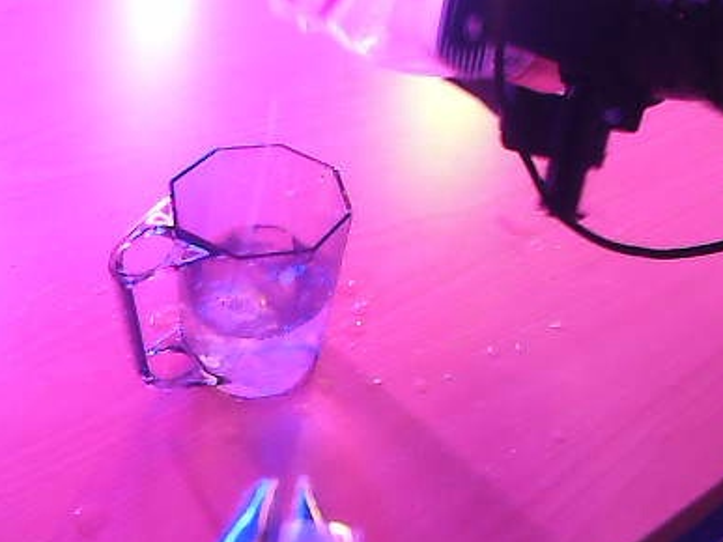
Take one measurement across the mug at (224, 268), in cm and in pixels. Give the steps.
True span ≈ 11.9 cm
Endpoints: (196, 386), (254, 146)
Apparent span = sqrt((254 - 196)^2 + (386 - 146)^2) = 247 px
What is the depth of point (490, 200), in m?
0.558
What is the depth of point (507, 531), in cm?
37.2
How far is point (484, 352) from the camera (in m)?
0.453
